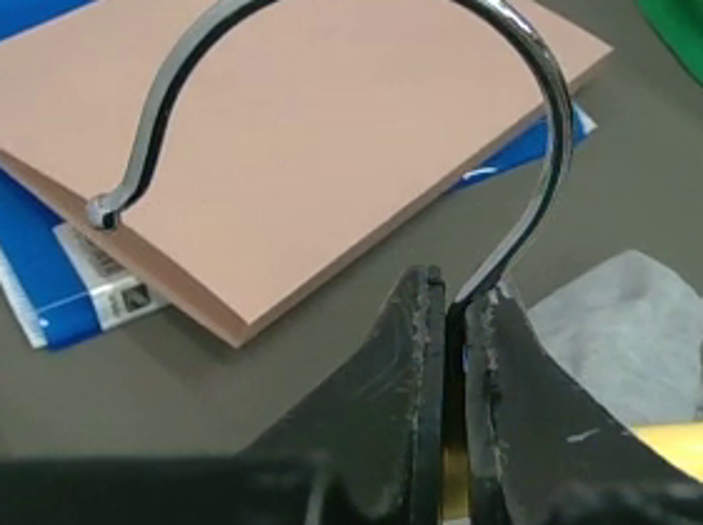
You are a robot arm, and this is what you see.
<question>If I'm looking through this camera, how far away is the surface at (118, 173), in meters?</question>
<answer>0.450m</answer>
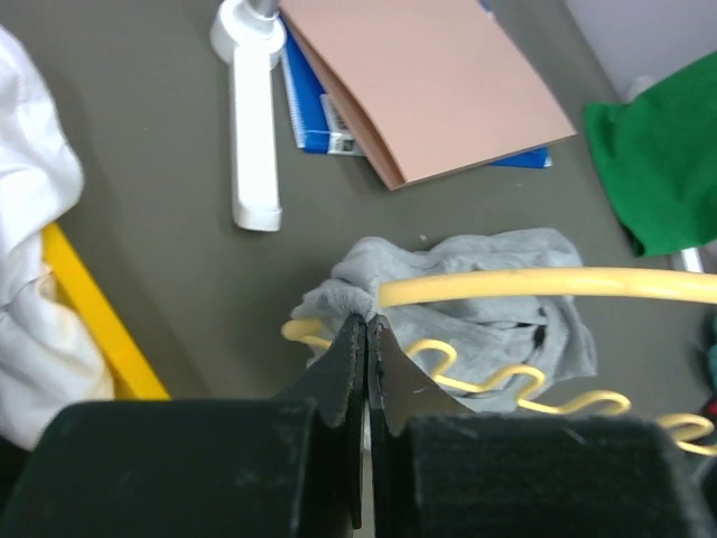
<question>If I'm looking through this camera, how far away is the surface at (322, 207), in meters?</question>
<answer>0.366m</answer>
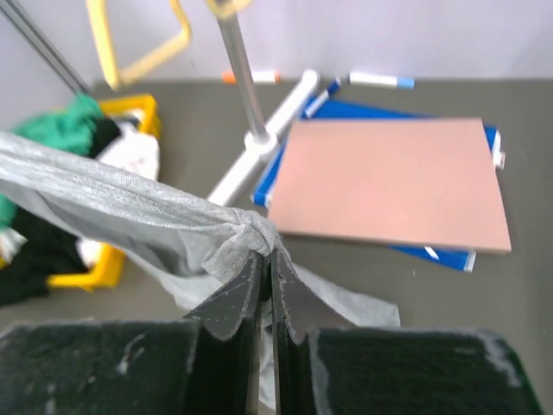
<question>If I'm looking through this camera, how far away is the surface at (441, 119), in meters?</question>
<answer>0.546m</answer>
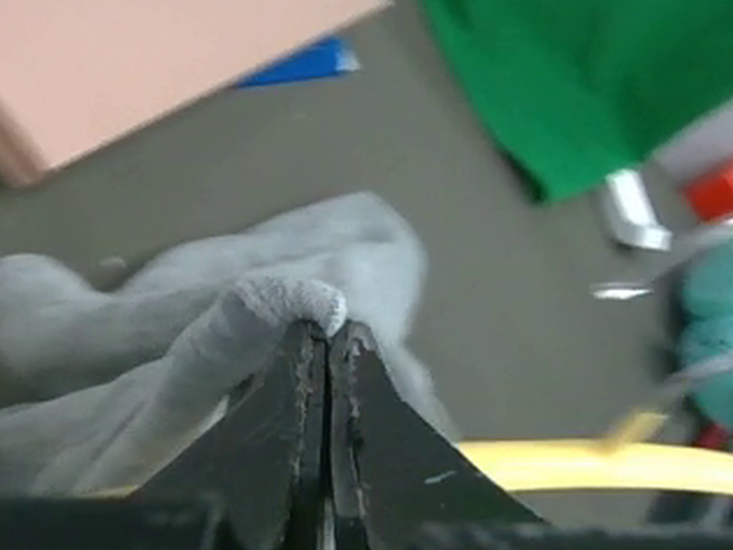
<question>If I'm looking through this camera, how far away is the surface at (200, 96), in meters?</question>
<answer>0.454m</answer>
